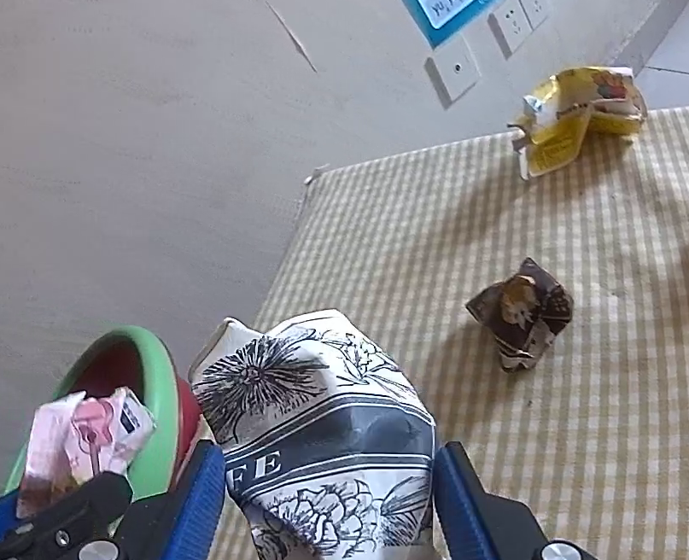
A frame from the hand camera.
Less than 200 millimetres between the lens and the wrapper @ (327, 469)?
A) No
B) Yes
B)
Relative to the camera, is the spot at (369, 294) nearer than the spot at (501, 34)?
A) Yes
B) No
A)
Say the depth of the spot at (686, 269).
A) 251 millimetres
B) 524 millimetres
C) 120 millimetres
D) 1094 millimetres
A)
Does the spot at (207, 5) lie beyond 1300 millimetres of the camera?
A) Yes
B) No
B)
Who is nearer to the camera, the spot at (273, 236) or the spot at (423, 515)?
A) the spot at (273, 236)
B) the spot at (423, 515)
B)
